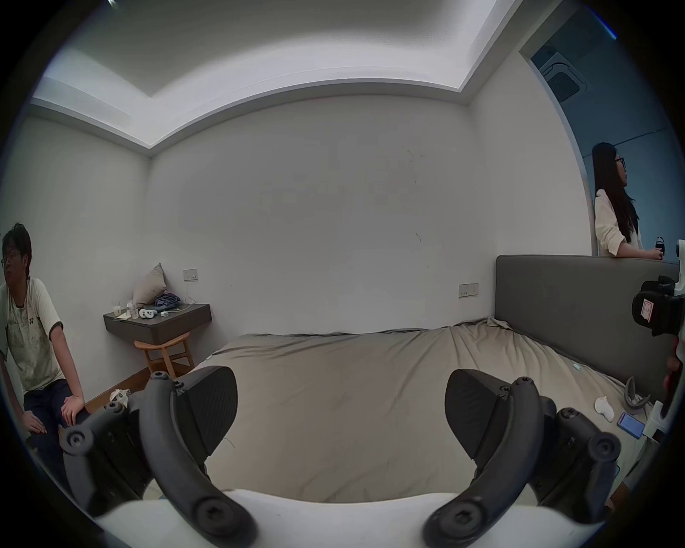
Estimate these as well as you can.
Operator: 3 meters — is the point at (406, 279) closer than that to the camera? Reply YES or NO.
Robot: YES
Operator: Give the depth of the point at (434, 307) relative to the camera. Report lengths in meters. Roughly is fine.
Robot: Approximately 1.33 meters
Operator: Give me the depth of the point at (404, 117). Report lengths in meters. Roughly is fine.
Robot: Approximately 1.21 meters
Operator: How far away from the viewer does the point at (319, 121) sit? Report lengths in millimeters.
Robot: Approximately 1243 millimeters
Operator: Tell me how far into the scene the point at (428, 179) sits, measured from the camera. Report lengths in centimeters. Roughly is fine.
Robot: Approximately 125 centimeters
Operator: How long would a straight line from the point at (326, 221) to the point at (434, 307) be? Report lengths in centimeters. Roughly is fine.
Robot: Approximately 96 centimeters
